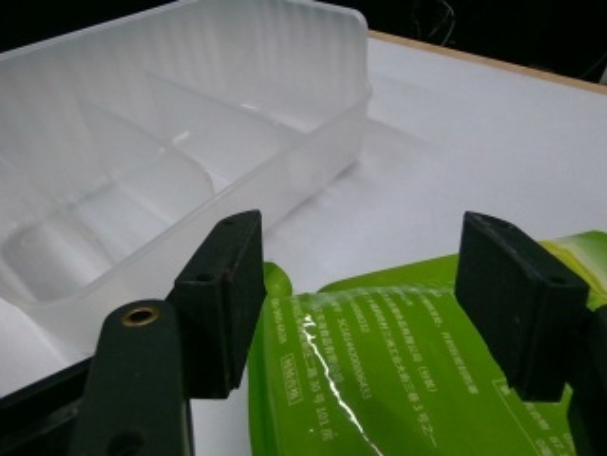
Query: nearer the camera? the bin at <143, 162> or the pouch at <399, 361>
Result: The pouch
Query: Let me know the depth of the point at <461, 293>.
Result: 102 mm
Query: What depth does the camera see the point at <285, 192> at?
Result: 238 mm
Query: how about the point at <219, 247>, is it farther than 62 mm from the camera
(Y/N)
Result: Y
